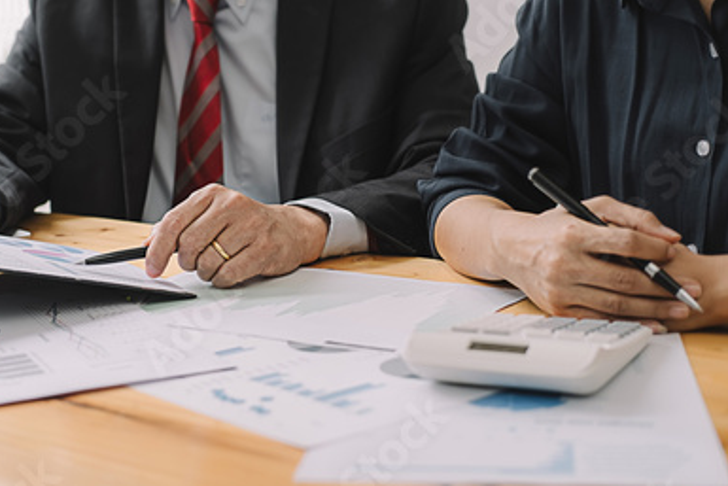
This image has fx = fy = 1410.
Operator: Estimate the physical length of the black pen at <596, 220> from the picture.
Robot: approx. 16.1 centimetres
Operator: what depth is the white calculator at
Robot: approx. 82.9 centimetres
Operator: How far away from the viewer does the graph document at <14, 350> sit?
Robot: approx. 92.9 centimetres
